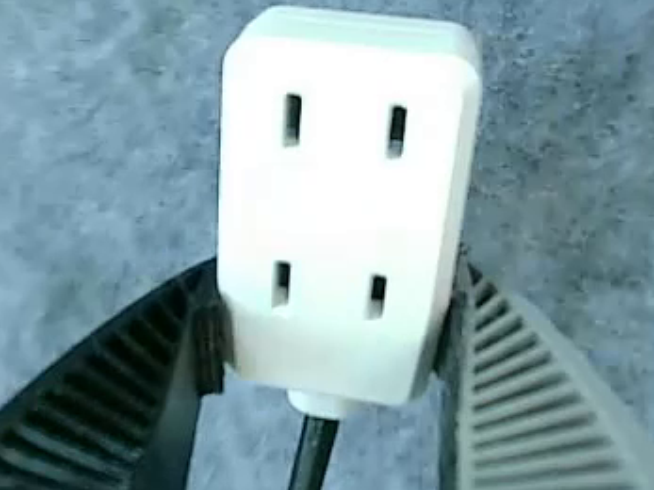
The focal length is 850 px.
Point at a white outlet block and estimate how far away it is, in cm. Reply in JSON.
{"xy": [351, 108], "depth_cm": 10.4}
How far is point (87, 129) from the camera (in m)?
0.17
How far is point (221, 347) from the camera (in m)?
0.12
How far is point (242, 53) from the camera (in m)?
0.10
